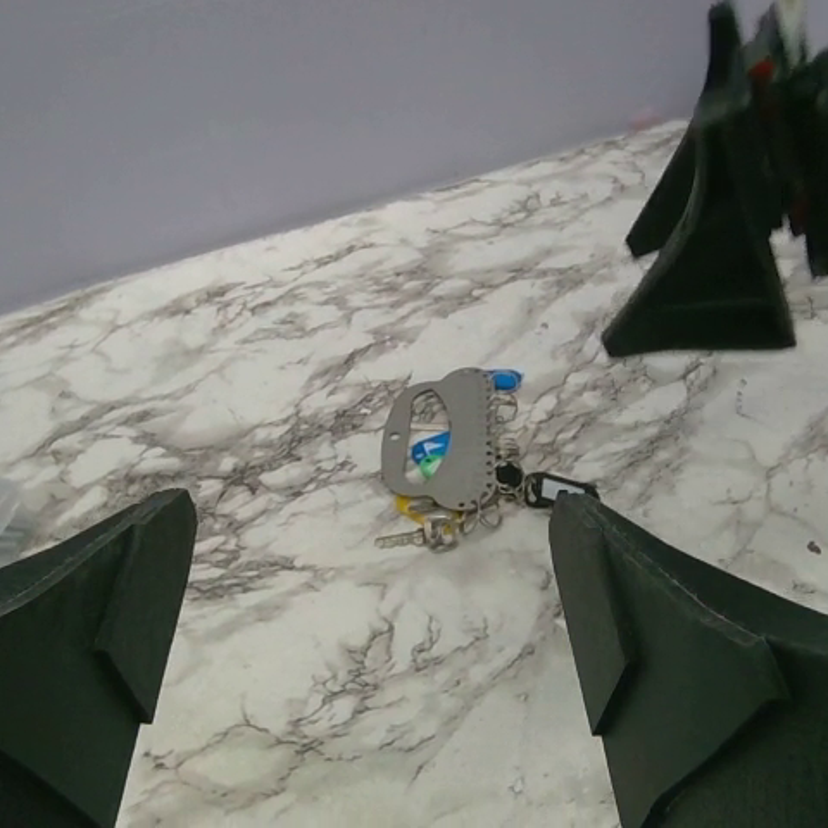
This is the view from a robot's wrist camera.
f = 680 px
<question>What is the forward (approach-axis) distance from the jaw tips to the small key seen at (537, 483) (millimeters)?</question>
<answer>approximately 180 mm</answer>
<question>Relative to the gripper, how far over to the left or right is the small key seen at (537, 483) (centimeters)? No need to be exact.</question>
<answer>right by 10 cm</answer>
